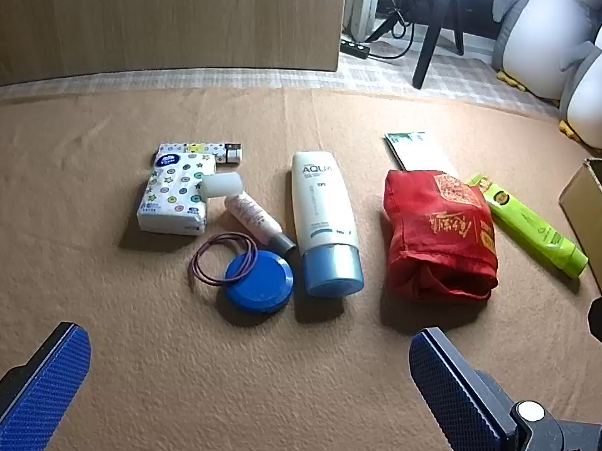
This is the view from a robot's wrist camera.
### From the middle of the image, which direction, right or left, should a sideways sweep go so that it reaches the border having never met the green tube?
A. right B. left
B

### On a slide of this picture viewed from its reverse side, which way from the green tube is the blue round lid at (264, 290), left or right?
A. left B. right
B

